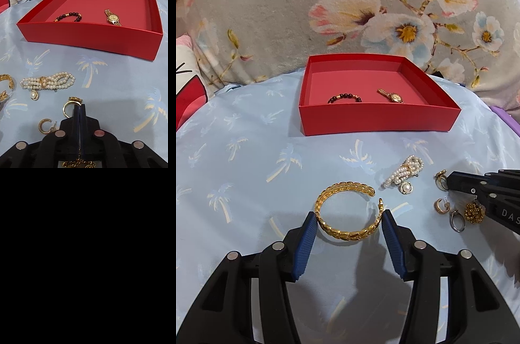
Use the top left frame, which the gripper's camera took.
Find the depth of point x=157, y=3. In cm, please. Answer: 22.7 cm.
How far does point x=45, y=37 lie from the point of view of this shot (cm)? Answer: 19.7 cm.
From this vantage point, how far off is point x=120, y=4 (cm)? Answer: 24.5 cm.
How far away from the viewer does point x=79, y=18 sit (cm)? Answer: 23.1 cm.
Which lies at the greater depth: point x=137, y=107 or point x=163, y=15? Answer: Point x=163, y=15.
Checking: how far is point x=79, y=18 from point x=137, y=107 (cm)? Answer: 20.2 cm.
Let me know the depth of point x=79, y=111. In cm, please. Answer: 10.6 cm.
